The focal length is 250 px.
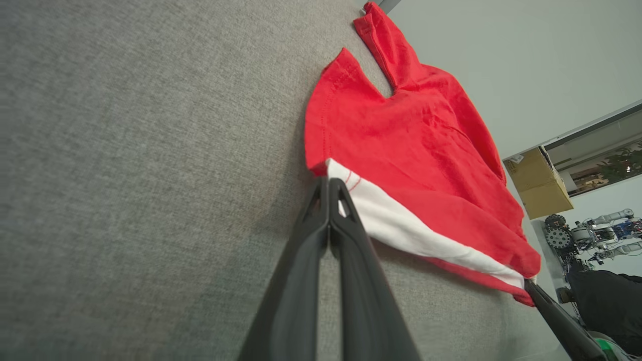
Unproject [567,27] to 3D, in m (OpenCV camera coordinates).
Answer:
(0.661, -0.391, 0.605)

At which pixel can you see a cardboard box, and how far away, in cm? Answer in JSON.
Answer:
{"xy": [536, 182], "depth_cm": 98.4}

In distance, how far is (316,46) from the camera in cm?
19.1

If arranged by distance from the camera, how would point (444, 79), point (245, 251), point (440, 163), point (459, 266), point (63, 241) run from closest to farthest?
point (63, 241), point (245, 251), point (459, 266), point (440, 163), point (444, 79)

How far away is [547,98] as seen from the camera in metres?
0.797

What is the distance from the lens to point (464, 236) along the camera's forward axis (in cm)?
21.5

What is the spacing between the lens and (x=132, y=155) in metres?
0.089

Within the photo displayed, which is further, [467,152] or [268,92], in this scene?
[467,152]

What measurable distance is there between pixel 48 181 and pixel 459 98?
0.374m

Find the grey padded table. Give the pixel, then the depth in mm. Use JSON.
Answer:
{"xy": [126, 176], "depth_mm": 86}

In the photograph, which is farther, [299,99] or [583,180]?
[583,180]

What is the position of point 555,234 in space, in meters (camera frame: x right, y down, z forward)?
(2.046, 0.536, 2.024)

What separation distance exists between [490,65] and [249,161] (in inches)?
34.19

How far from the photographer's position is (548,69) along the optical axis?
709 mm

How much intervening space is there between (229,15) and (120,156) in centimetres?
10.6

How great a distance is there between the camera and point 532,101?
813mm

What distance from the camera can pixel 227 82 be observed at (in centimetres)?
12.5

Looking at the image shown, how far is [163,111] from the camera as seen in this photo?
0.329ft

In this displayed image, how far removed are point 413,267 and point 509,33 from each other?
0.779 m
